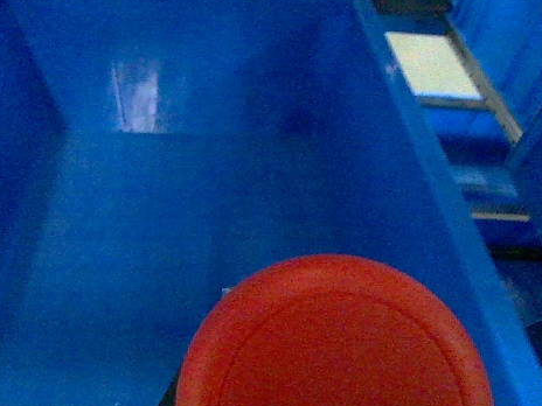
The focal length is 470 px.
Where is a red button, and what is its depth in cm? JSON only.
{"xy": [336, 385], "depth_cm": 6.2}
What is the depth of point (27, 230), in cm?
46.8
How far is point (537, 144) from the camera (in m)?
0.53
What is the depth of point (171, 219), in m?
0.50
